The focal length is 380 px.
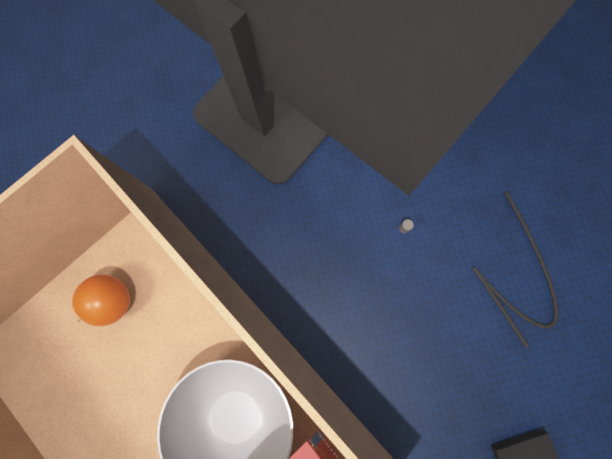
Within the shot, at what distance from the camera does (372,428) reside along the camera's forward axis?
1.930 ft

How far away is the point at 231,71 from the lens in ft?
1.69

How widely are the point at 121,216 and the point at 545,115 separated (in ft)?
2.48

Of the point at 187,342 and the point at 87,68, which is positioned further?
the point at 87,68

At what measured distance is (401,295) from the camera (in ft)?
2.05

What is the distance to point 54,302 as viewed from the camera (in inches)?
25.04

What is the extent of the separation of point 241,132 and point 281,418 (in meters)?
0.47

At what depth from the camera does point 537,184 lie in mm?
653

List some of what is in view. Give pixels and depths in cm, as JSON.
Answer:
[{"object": "monitor", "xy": [357, 75], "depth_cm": 36.4}, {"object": "bowl", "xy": [226, 415], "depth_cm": 59.2}]

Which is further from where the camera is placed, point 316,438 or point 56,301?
point 56,301

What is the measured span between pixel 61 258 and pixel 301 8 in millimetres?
532

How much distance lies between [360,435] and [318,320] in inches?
7.05

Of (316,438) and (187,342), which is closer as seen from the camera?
(316,438)

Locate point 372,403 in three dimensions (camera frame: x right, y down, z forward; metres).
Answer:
(0.104, 0.269, 0.595)

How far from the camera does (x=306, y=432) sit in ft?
1.93

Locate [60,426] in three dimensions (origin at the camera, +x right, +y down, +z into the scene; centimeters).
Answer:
(-38.3, 30.7, 59.9)

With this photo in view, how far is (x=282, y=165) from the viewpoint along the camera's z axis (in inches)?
26.08

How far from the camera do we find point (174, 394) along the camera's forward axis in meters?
0.55
